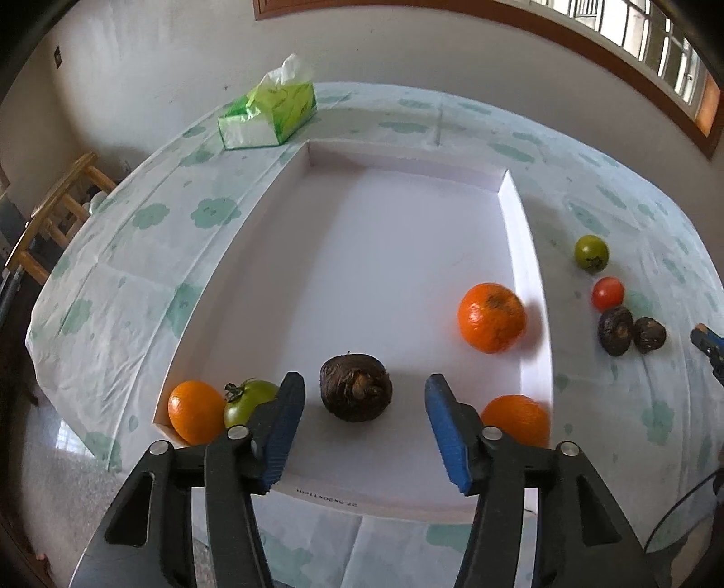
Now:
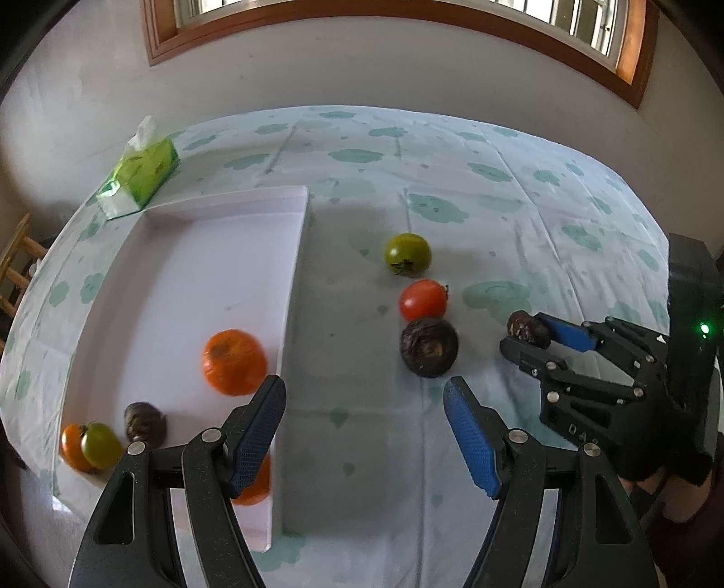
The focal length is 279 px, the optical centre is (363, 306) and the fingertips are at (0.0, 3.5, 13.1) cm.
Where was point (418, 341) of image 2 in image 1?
[618, 323]
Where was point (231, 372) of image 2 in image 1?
[512, 325]
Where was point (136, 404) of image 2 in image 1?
[354, 357]
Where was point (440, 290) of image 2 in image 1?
[621, 287]
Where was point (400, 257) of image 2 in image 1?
[592, 254]
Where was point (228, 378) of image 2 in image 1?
[507, 333]
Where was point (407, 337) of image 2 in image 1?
[609, 319]
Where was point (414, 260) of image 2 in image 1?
[602, 259]
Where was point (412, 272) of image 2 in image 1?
[596, 268]
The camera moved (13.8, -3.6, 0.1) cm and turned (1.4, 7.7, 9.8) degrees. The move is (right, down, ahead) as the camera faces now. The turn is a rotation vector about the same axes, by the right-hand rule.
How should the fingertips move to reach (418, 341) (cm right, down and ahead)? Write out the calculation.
Same point in image 1: (618, 323)
Lens distortion: too large to triangulate
Estimated depth ≈ 16.8 cm
Right of the camera = (x − centre x) × depth ÷ focal length = (418 − 363) × 16.8 ÷ 279 = 3.3 cm
Down from the camera = (y − centre y) × depth ÷ focal length = (341 − 306) × 16.8 ÷ 279 = 2.1 cm
Offset = (right, down, depth) − fingertips = (3.3, 2.1, 16.8) − (0.0, 3.5, 13.1) = (3.3, -1.4, 3.7) cm
If I closed now, would that point be between the fingertips? no
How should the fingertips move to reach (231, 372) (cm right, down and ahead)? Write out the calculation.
Same point in image 1: (512, 325)
Lens distortion: too large to triangulate
Estimated depth ≈ 14.3 cm
Right of the camera ≈ -7.5 cm
Down from the camera ≈ 3.7 cm
Offset = (right, down, depth) − fingertips = (-7.5, 3.7, 14.3) − (0.0, 3.5, 13.1) = (-7.5, 0.2, 1.2) cm
If I closed now, would that point be between the fingertips? no
